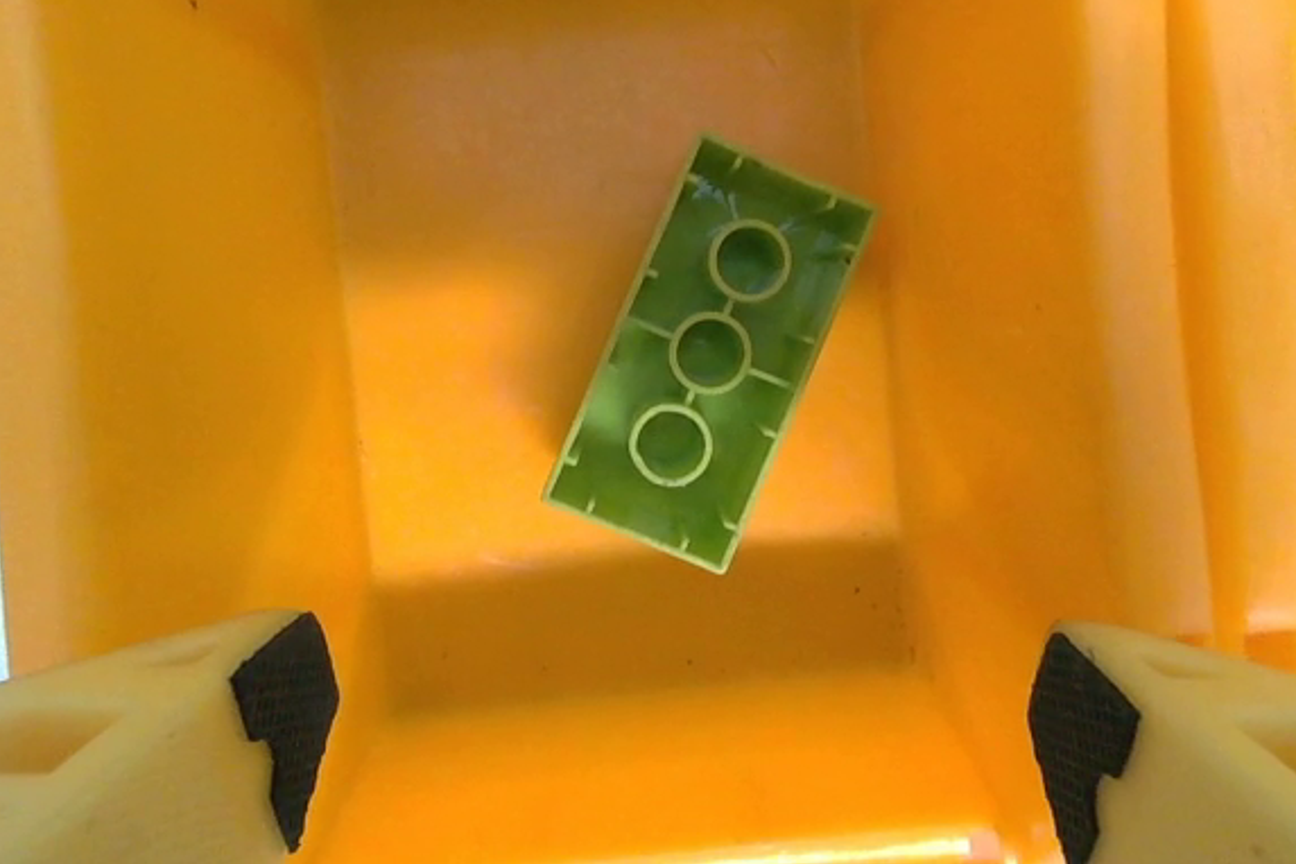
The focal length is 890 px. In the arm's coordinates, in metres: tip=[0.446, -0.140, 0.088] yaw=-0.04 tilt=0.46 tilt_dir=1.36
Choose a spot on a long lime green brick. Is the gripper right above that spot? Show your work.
Long lime green brick: pixel (706, 349)
Going straight down, the gripper lands at: (653, 552)
Offset right in the image ≈ 0.008 m
Offset up in the image ≈ 0.032 m
Image right, in the arm's axes = (cos(yaw), sin(yaw)) = (cos(-0.04), sin(-0.04)) = (0.999, -0.040)
Image up, in the arm's axes = (-sin(yaw), cos(yaw)) = (0.040, 0.999)
Move = offset right * image right + offset up * image up = 0.008 * (0.999, -0.040) + 0.032 * (0.040, 0.999) = (0.009, 0.032) m
New position = tip + move = (0.446, -0.140) + (0.009, 0.032) = (0.455, -0.108) m
Length of the move = sqrt(0.009^2 + 0.032^2) = 0.033 m
Lined up (within 0.02 m)? 0.033 >= 0.02, so no
